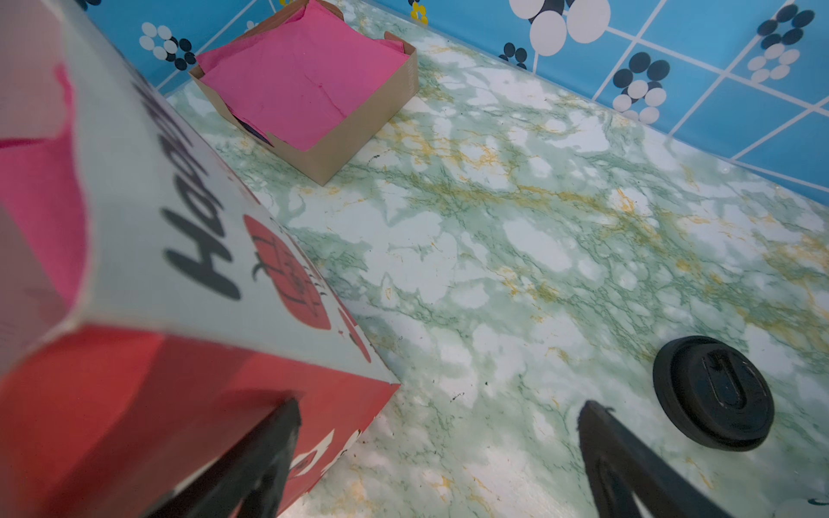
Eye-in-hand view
> How far ahead, along the approach direction, is the pink sheet at (292,81) from the gripper fingers?
approximately 14.7 inches
> Where does the pink sheet at (292,81) sit laterally compared with the fingertips?
left 7.4 inches
> How far forward is the round black plastic lid, measured from the fingertips along where the gripper points?
approximately 4.3 inches
> Which direction and how far sideways to align the fingertips with the round black plastic lid?
right 9.3 inches
